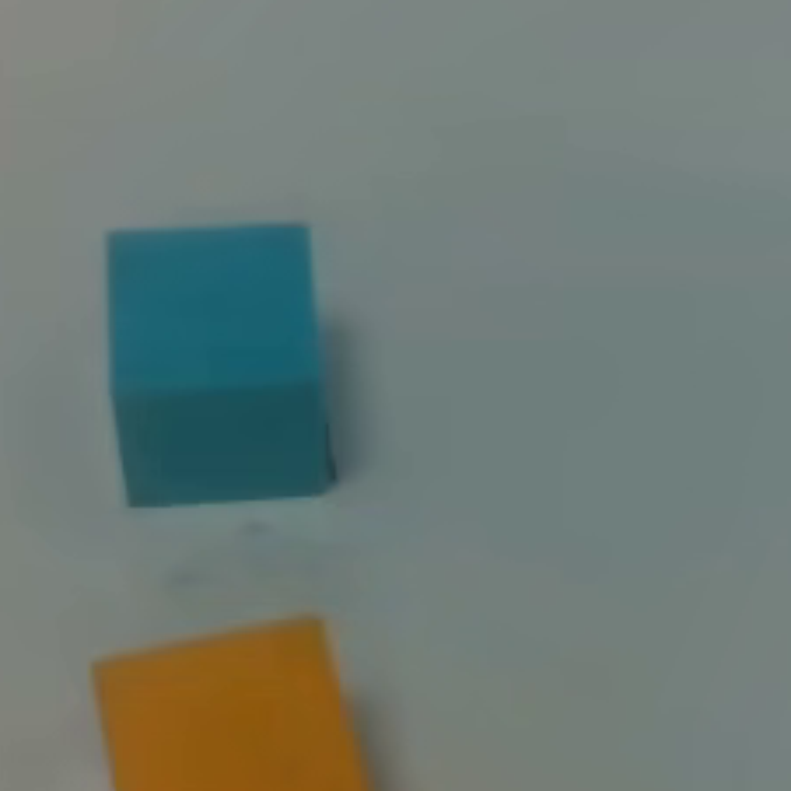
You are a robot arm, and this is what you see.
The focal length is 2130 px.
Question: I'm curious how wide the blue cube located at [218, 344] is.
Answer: About 39 mm.

